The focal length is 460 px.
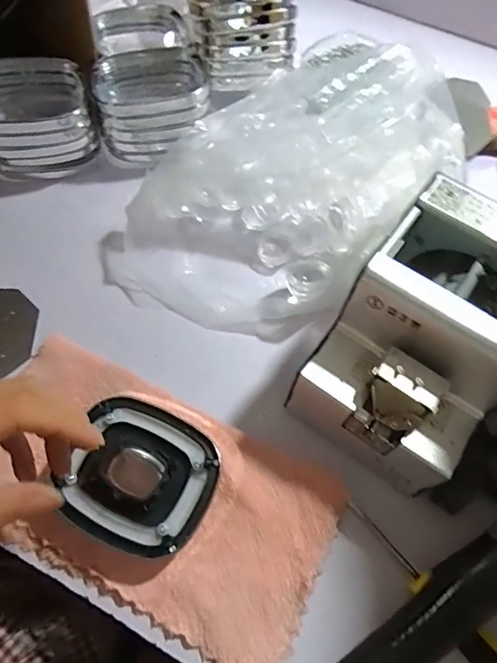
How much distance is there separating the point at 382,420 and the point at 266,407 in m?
0.109

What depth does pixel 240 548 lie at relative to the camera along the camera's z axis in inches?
13.76

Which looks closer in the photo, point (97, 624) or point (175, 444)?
point (175, 444)

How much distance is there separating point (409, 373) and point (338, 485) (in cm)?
12.0

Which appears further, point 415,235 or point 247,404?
point 247,404

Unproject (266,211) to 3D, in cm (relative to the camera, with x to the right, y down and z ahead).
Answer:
(1.8, -12.4, 48.1)

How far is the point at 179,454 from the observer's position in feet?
1.153

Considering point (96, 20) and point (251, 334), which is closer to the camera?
point (251, 334)

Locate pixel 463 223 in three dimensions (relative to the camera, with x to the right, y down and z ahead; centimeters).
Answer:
(15.3, -7.7, 33.0)

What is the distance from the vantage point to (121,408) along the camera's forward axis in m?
0.363

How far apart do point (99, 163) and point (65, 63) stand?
99 mm

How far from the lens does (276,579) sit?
1.115 ft

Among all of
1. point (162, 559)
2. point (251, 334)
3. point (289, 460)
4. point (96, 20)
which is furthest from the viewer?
point (96, 20)

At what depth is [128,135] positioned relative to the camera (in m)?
0.482

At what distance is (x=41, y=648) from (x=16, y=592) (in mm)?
54

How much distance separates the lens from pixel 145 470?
36.2 cm

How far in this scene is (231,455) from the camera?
37.6 centimetres

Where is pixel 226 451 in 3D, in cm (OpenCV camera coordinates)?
(-1.8, 9.8, 37.6)

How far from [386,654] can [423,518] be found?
0.102m

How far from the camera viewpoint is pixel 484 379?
304 millimetres

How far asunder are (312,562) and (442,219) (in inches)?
10.69

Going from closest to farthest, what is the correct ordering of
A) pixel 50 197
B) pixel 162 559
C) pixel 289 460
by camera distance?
pixel 162 559, pixel 289 460, pixel 50 197

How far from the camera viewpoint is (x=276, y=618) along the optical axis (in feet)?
1.076
